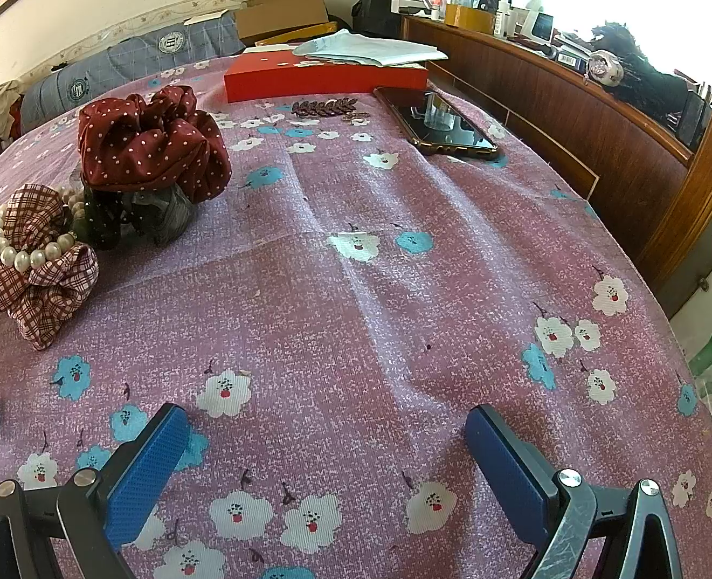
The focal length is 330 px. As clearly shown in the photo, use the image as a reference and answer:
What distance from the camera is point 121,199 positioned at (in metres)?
0.13

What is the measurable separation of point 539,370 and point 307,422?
0.10 m

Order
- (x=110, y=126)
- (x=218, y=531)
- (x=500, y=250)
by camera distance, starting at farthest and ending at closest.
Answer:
(x=500, y=250) > (x=110, y=126) > (x=218, y=531)

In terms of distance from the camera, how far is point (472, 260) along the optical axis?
16.3 cm

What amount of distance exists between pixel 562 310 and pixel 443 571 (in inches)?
5.20

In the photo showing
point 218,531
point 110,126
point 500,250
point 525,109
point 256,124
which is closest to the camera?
point 218,531

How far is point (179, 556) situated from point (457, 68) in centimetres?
78.8

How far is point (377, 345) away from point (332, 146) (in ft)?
0.57

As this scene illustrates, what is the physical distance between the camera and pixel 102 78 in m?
1.01

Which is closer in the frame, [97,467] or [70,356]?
[97,467]

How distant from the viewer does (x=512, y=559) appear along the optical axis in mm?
76

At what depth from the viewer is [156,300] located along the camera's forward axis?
13.7 centimetres

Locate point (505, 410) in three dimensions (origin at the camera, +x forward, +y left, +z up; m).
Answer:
(0.113, -0.059, -0.046)

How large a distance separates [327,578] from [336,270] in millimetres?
127

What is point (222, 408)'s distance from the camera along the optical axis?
0.11 meters

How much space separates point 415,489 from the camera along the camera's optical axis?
0.10 metres

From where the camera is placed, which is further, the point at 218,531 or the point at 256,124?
the point at 256,124

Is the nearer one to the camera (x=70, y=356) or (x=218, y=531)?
(x=218, y=531)

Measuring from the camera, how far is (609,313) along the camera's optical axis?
143mm

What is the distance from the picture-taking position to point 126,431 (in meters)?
0.10

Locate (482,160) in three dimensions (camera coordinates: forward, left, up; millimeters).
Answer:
(242, -103, 105)

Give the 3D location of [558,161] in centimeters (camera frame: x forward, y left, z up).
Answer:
(38.9, -29.4, 18.8)

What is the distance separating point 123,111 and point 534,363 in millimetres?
217
